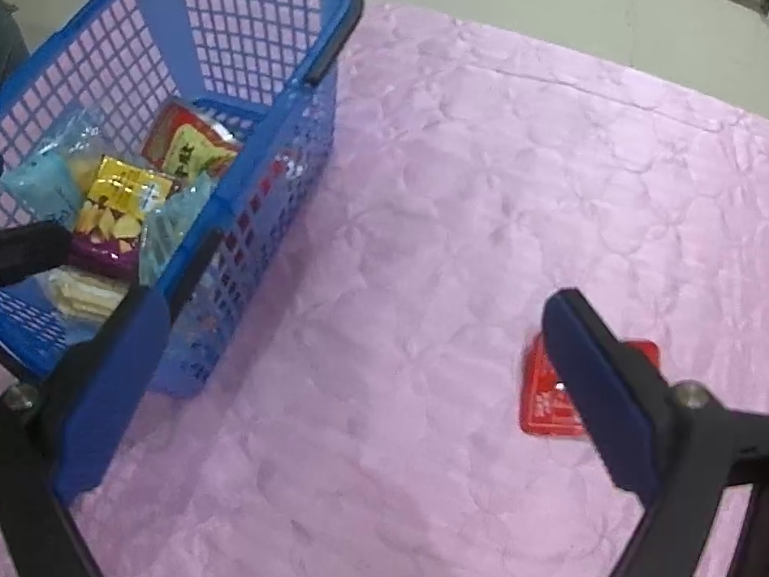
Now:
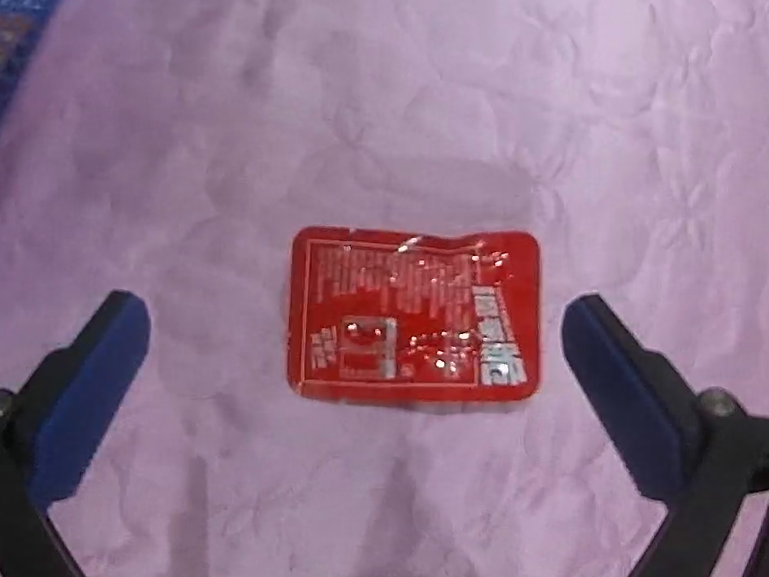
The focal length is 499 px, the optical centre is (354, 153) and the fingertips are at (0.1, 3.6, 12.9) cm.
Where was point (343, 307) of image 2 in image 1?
[557, 379]
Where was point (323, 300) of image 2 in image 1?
[545, 375]
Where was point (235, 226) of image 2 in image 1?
[489, 331]
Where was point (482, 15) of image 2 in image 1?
[628, 213]
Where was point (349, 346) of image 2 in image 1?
[558, 403]
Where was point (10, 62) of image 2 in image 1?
[302, 189]
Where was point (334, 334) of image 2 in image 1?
[549, 396]
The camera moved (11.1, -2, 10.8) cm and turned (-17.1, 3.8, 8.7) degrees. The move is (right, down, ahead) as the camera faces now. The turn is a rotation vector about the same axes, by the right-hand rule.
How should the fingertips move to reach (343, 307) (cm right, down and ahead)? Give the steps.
Same point in image 1: (557, 379)
Lens distortion: too large to triangulate
Depth by eye ≈ 15.9 cm
Right of the camera ≈ -0.3 cm
Down from the camera ≈ 5.1 cm
From the fingertips = (right, down, depth) - fingertips = (-0.3, 5.1, 15.9) - (0.1, 3.6, 12.9) = (-0.4, 1.5, 3.0) cm
If I closed now, would that point be between the fingertips? no
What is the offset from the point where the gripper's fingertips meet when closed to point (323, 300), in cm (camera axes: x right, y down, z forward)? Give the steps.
Same point in image 1: (545, 375)
Lens distortion: too large to triangulate
Depth by eye ≈ 15.9 cm
Right of the camera = (x - centre x) * depth / focal length = (323 - 354) * 15.9 / 499 = -1.0 cm
Down from the camera = (y - centre y) * depth / focal length = (300 - 153) * 15.9 / 499 = 4.7 cm
From the fingertips = (right, down, depth) - fingertips = (-1.0, 4.7, 15.9) - (0.1, 3.6, 12.9) = (-1.1, 1.1, 3.0) cm
If I closed now, would that point be between the fingertips? no
